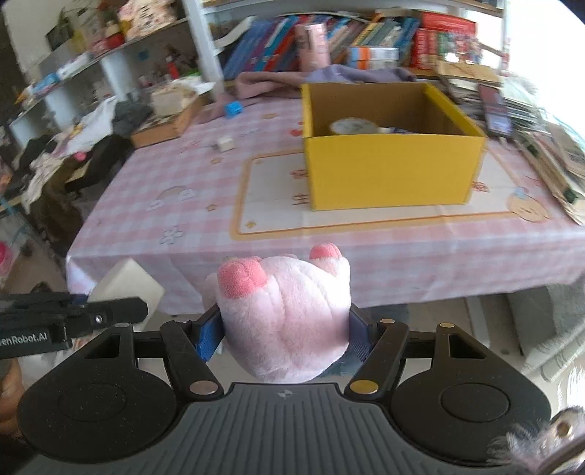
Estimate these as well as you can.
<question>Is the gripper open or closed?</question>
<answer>The gripper is partly open, with its jaws on either side of a soft object.</answer>
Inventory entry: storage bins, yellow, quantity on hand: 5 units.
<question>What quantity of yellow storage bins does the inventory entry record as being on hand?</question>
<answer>The entry records 5 units on hand.</answer>
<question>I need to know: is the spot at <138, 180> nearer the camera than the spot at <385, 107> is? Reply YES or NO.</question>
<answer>NO.</answer>
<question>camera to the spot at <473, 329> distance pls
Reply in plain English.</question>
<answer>In camera coordinates, the spot at <473, 329> has a depth of 880 mm.</answer>
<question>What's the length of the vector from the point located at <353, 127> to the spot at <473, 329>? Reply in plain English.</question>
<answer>The real-world distance between the point located at <353, 127> and the spot at <473, 329> is approximately 949 mm.</answer>
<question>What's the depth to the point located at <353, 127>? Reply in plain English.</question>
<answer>The depth of the point located at <353, 127> is 475 mm.</answer>
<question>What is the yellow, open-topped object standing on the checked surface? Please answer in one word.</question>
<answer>Box</answer>
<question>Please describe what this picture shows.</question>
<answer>A black gripper is positioned around a soft white and pink object in front of a table with a checked covering, in a cluttered room.</answer>
